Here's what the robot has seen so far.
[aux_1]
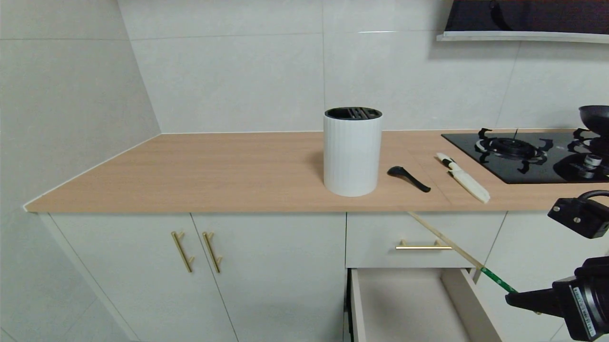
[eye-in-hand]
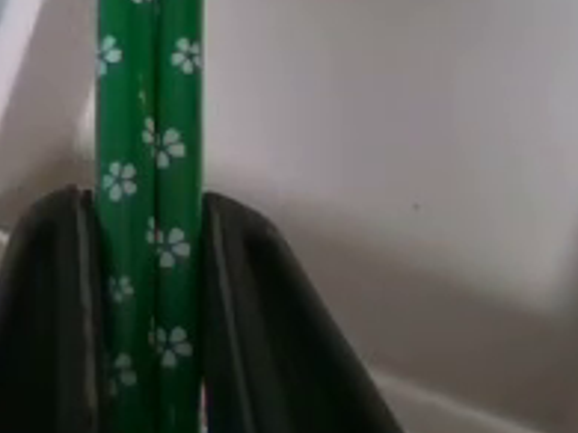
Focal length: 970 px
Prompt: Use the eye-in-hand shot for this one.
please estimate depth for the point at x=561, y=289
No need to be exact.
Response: 60 cm.

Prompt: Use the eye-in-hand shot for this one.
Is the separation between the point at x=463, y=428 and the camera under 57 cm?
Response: Yes.

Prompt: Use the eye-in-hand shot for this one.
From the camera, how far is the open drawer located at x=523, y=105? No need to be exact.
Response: 60 cm.

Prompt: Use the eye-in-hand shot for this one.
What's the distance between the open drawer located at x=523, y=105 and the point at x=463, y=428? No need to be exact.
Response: 22 cm.

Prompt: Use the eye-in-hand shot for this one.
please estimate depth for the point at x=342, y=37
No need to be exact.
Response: 60 cm.

